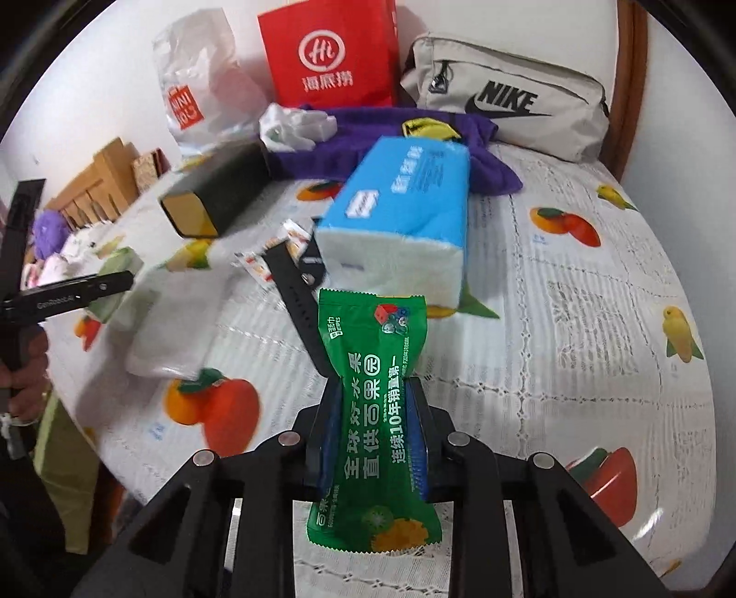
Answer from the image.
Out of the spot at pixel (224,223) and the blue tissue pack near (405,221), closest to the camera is the blue tissue pack near (405,221).
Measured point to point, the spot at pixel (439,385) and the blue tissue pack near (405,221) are 9.4 cm apart.
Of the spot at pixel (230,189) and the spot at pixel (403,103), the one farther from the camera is the spot at pixel (403,103).
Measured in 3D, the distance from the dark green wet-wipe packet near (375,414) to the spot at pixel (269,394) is 8.1 cm.
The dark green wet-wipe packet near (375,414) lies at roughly 10.9 cm from the camera.
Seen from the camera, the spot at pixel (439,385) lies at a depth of 15.3 cm.
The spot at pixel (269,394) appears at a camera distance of 15.8 cm.
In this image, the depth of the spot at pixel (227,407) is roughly 15.3 cm.
